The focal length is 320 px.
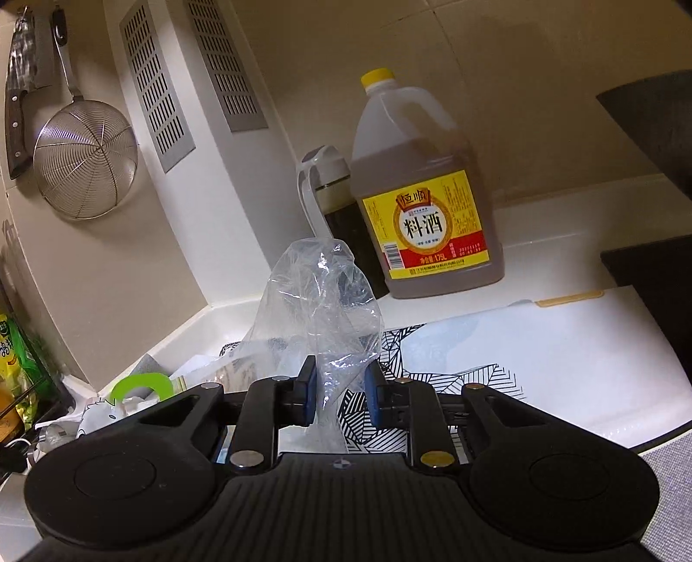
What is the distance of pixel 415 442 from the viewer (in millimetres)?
65

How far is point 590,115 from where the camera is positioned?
276 mm

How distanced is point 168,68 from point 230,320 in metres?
0.364

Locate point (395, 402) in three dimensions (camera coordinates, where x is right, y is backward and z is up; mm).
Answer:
(16, -98, -35)

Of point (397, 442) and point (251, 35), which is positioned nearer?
point (397, 442)

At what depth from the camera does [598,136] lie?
0.283 meters

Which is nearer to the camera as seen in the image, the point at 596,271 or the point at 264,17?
the point at 596,271

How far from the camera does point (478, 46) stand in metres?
0.299

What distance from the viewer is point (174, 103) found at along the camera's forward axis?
32.6 cm

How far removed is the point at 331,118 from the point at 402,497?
462 mm

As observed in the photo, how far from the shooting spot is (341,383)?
0.133 m

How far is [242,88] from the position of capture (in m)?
0.383

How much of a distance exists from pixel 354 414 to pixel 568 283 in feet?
0.771

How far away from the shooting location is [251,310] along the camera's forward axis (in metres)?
0.420

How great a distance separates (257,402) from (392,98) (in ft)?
1.060

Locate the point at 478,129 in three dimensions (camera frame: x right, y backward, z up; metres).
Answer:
(0.167, -0.349, 0.201)

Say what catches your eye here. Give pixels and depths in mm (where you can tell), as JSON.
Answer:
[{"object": "clear bag", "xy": [322, 309]}, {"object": "big jug", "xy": [426, 203], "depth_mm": 308}]

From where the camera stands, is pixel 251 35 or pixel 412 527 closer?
pixel 412 527
